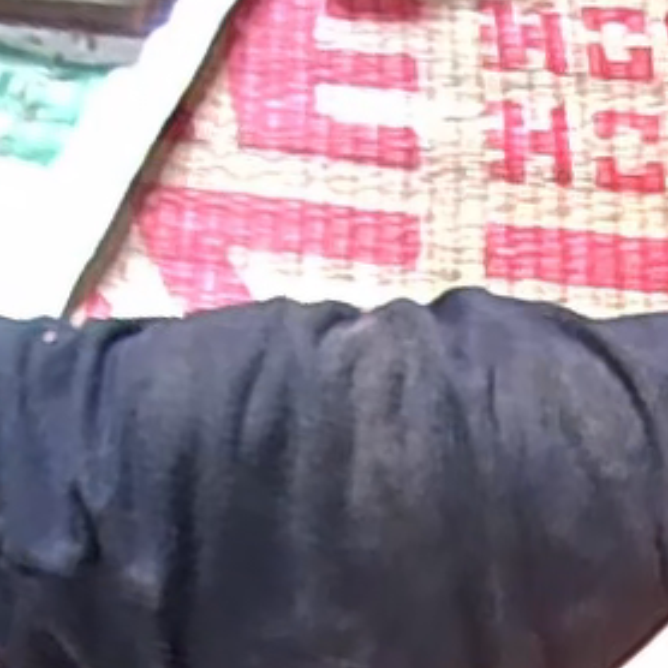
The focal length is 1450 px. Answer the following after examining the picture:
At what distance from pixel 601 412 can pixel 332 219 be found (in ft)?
0.588

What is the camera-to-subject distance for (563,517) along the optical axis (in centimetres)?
36.5

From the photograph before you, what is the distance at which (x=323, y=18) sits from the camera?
0.550 metres

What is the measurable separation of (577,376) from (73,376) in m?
0.142

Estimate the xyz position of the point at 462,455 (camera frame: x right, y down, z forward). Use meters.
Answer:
(0.032, 0.030, 0.368)

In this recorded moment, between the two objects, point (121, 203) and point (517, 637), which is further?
point (121, 203)

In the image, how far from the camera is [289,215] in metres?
0.524

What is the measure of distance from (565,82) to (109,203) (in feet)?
0.576

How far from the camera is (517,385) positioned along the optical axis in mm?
374

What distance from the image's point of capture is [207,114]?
542 mm

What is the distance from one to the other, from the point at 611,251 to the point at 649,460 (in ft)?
0.528

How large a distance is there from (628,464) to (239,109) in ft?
0.783

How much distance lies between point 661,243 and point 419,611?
7.78 inches

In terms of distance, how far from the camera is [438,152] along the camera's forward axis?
1.738ft

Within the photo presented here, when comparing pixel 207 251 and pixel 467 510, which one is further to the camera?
pixel 207 251

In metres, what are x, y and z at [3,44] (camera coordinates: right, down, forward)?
(-0.126, -0.111, 0.549)

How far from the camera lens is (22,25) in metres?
0.548

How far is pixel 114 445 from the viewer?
0.389 meters

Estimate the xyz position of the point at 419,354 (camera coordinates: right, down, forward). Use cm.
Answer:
(2.3, 0.5, 38.5)

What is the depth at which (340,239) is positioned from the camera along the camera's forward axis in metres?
0.522
